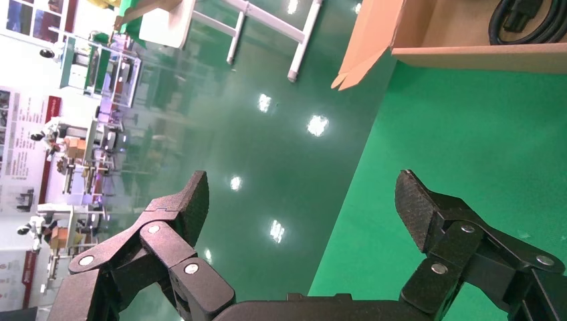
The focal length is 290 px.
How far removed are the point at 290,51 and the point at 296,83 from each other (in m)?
0.24

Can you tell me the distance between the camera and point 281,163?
188.3 centimetres

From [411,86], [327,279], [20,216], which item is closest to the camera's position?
[411,86]

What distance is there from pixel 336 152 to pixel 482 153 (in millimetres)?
1265

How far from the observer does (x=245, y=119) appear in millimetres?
2257

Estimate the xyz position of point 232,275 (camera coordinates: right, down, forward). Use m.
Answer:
(-0.386, 0.831, 2.155)

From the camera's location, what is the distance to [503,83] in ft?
0.90

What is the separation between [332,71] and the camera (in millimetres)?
1623

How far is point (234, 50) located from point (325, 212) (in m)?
1.66

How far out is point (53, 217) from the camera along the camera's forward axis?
5354 mm

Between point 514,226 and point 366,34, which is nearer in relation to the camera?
point 514,226

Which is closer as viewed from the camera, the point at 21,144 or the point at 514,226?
the point at 514,226

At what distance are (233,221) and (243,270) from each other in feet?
1.22

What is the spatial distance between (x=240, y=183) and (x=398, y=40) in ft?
6.41

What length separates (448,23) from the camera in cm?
32.2

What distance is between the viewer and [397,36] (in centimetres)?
32.9

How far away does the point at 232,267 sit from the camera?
7.118 ft

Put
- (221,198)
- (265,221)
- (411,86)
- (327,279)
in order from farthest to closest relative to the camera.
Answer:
(221,198), (265,221), (327,279), (411,86)

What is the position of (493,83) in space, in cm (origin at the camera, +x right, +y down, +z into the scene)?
(20.4, -7.9, 28.0)

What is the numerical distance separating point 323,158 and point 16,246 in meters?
6.55

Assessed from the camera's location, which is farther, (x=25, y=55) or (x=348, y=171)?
(x=25, y=55)

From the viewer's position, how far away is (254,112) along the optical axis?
2.17m

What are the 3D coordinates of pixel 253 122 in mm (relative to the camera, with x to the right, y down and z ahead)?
(-232, -313, 2170)
